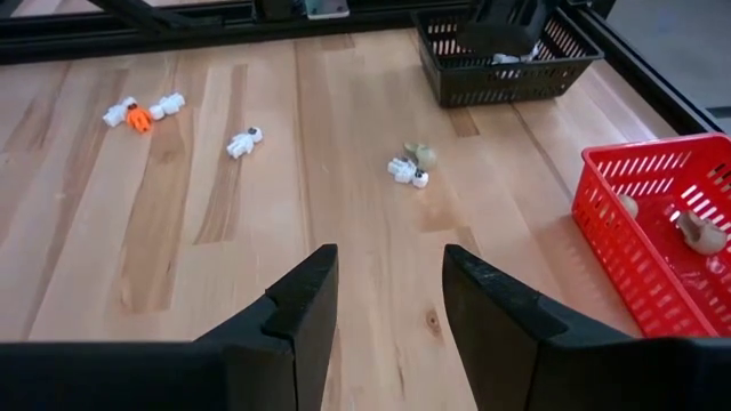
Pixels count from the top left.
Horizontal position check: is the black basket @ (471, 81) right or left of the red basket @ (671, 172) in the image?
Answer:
left
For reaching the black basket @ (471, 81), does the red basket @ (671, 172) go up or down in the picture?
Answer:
up
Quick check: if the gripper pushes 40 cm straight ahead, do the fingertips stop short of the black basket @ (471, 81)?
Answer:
Nope.
